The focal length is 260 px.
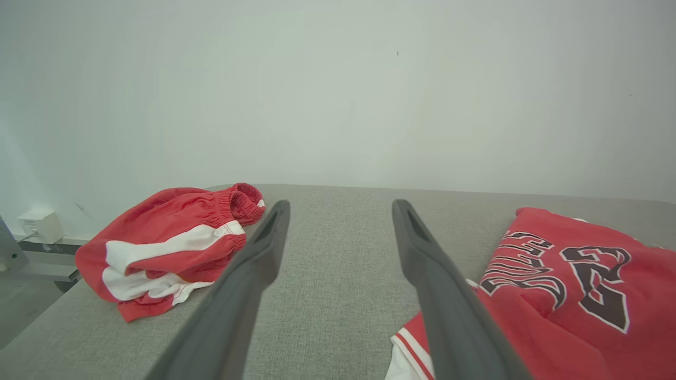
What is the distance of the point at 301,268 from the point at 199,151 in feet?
1.633

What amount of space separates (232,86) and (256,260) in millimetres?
597

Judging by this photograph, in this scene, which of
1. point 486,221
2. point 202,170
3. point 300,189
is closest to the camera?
point 486,221

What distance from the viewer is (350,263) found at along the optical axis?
28.7 centimetres

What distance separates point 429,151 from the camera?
61.8 cm

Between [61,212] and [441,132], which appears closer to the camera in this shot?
[441,132]

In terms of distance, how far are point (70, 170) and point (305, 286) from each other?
0.801 m

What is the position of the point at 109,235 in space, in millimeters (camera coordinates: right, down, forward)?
(-250, 37, 266)

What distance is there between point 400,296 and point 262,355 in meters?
0.135

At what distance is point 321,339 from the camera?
0.699 ft

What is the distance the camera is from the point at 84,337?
8.42 inches

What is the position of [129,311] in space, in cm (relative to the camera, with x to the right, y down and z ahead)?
(-19.5, 10.3, 22.8)

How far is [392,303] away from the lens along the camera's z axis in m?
0.243

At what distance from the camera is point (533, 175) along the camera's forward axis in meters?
0.638

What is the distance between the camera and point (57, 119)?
1.929ft

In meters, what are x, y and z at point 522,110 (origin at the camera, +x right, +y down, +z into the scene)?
(0.425, -0.211, 0.575)

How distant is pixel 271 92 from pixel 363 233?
1.351 feet

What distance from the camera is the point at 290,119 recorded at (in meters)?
0.591

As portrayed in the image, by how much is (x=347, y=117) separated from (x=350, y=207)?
0.905ft

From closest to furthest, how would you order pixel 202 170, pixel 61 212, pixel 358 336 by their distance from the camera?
pixel 358 336 < pixel 202 170 < pixel 61 212

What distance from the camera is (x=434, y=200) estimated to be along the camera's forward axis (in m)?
0.438

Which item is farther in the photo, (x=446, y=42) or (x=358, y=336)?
(x=446, y=42)

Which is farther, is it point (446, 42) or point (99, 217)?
point (99, 217)
